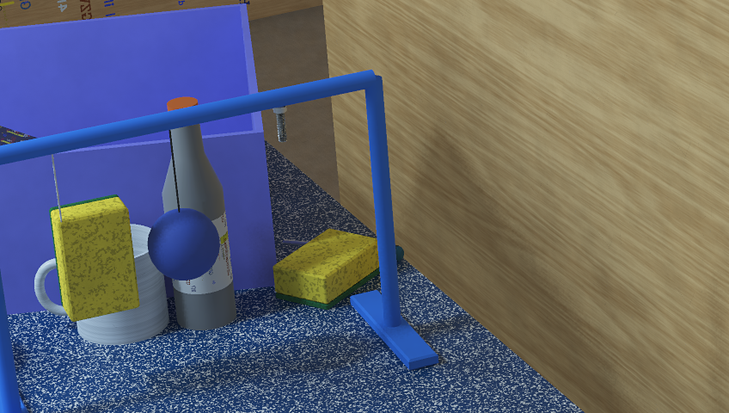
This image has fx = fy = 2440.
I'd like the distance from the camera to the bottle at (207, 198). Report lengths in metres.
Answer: I'd say 2.4 m.
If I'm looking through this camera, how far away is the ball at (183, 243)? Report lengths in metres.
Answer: Somewhere near 2.2 m.
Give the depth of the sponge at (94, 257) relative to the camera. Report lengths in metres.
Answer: Estimated at 2.2 m.
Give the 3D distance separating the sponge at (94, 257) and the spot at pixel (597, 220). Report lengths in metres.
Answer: approx 0.7 m
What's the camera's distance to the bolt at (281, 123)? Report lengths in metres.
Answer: Approximately 2.3 m.
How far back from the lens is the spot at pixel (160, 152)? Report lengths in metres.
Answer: Its depth is about 2.4 m.
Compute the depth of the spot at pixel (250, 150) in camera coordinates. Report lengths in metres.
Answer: Approximately 2.4 m.
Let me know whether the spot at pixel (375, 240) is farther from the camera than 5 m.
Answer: nope
